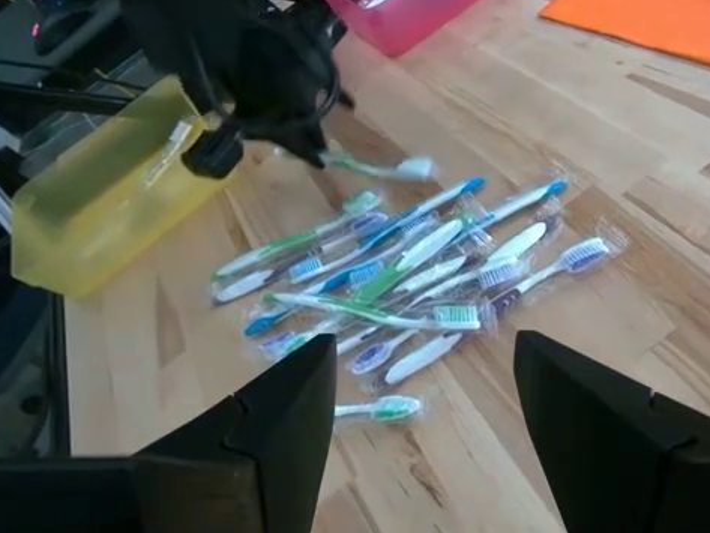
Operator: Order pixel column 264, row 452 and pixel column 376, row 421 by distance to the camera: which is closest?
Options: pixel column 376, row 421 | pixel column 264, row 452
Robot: pixel column 264, row 452
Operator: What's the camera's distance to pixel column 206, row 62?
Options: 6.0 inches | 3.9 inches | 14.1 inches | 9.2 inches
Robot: 14.1 inches
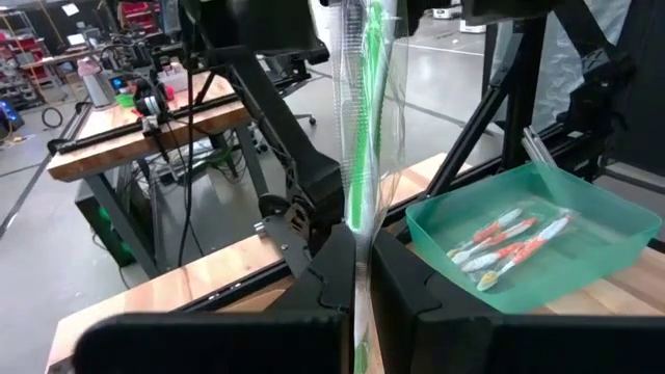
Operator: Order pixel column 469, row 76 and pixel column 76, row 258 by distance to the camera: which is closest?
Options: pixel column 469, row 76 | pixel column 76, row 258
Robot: pixel column 76, row 258
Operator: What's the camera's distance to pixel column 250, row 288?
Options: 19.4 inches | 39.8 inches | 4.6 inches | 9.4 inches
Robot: 19.4 inches
